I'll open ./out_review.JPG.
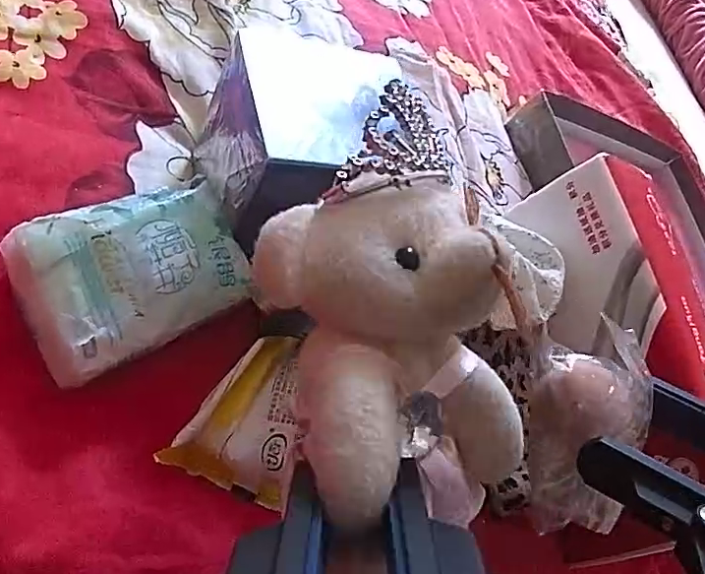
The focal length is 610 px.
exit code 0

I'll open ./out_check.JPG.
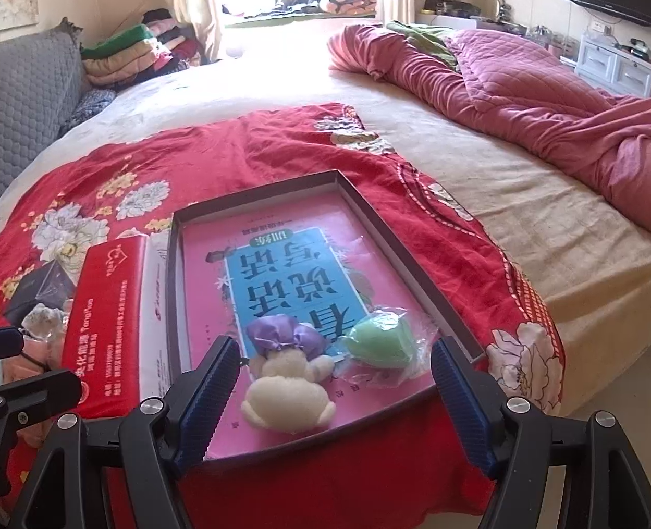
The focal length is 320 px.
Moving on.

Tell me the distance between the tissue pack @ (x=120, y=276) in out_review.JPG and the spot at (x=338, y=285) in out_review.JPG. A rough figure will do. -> 9 cm
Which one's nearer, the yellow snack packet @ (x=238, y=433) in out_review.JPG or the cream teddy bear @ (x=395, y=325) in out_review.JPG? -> The cream teddy bear
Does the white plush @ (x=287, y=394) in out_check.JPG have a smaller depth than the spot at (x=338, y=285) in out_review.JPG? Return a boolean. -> False
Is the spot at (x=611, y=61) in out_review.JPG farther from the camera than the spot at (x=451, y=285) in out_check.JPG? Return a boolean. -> True
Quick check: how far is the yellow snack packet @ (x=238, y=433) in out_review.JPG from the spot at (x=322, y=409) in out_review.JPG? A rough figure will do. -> 8 cm
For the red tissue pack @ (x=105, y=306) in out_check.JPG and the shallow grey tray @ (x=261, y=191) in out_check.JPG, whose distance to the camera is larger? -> The shallow grey tray
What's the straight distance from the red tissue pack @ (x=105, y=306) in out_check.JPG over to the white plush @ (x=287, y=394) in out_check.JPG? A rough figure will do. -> 15 cm
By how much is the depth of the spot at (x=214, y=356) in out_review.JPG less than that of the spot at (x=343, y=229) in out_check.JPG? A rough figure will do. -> 16 cm
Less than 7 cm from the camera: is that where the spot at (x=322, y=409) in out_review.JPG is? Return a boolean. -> False
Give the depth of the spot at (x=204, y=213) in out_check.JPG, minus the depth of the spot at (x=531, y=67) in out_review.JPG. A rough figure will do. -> -8 cm
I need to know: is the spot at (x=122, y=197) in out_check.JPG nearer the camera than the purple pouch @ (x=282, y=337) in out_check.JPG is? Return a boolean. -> False
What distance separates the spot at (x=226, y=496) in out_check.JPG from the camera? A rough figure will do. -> 18 cm
